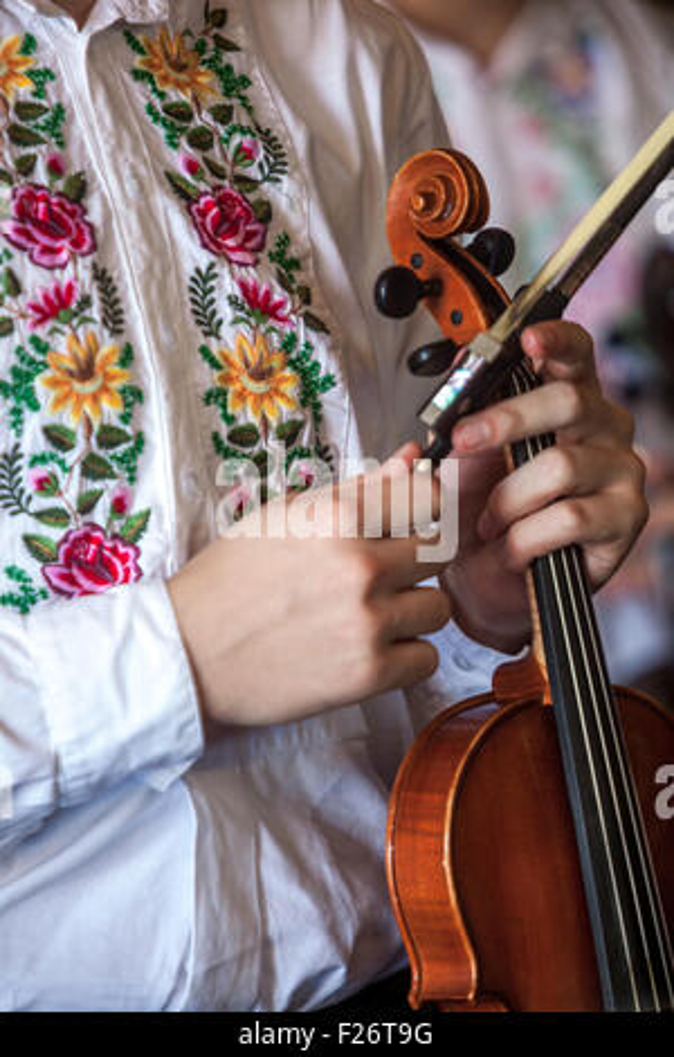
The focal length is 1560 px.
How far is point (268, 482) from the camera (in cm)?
60.0
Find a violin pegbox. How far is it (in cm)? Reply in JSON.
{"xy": [441, 255], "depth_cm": 61.3}
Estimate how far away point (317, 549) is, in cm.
53.8
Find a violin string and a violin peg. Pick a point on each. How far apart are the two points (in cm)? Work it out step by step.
Violin string: pixel (587, 745), depth ≈ 58.0 cm
Violin peg: pixel (403, 291), depth ≈ 59.2 cm
Difference in the image plane ≈ 18.4 cm
Depth difference = 59.2 - 58.0 = 1.2 cm
Straight-line distance = √(difference in the image plane² + depth difference²) = √(18.4² + 1.2²) = 18.4 cm
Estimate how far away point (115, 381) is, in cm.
56.9
